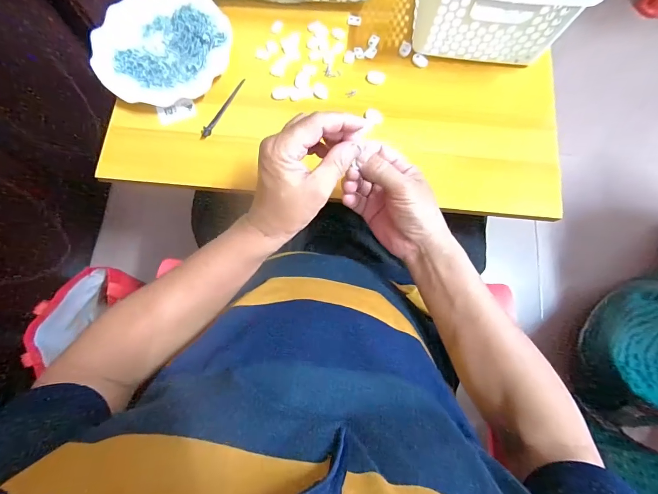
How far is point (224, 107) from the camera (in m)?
0.469
